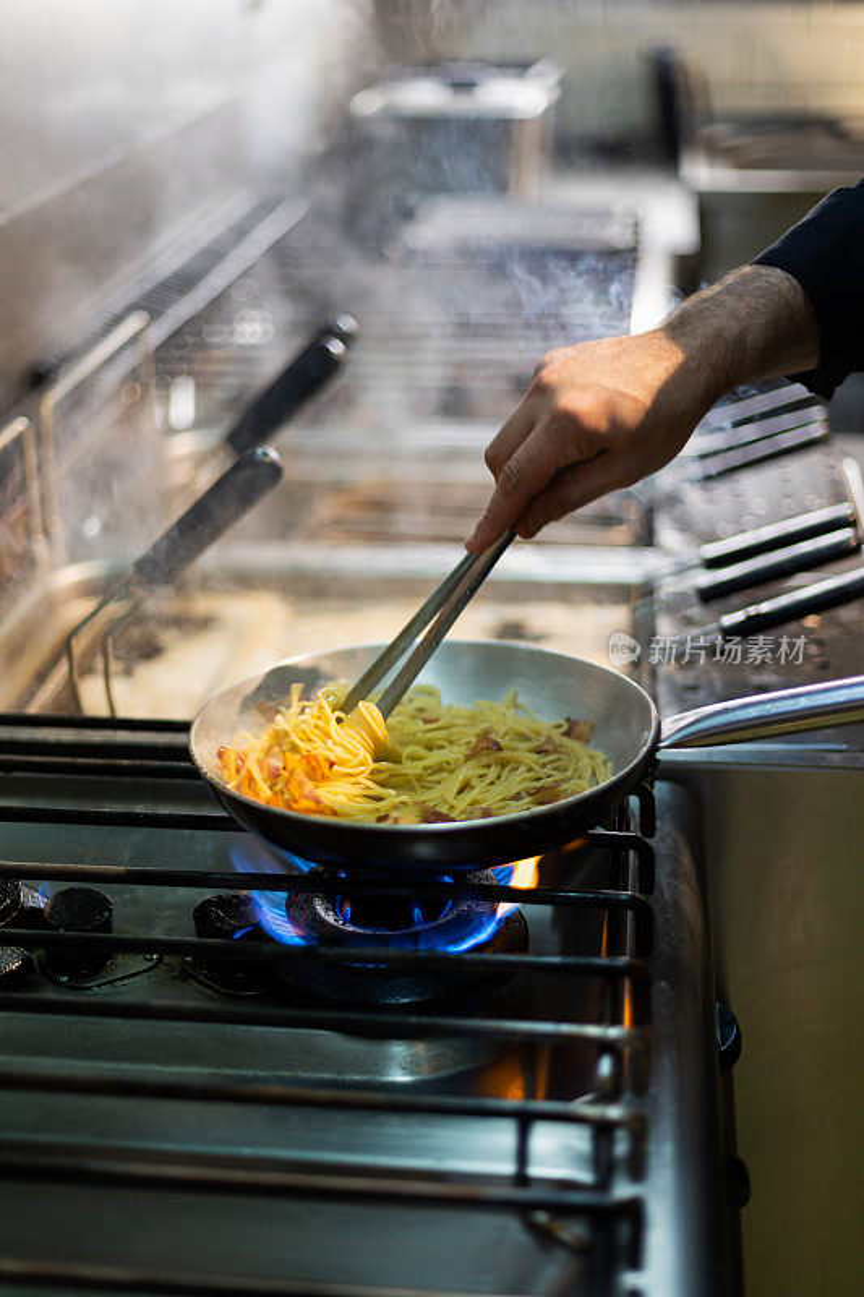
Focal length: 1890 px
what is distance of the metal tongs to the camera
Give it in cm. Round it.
105

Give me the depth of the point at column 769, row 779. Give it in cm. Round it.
113

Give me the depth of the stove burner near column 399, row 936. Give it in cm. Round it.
100

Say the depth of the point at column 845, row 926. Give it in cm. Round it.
116

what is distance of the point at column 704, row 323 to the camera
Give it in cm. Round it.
111

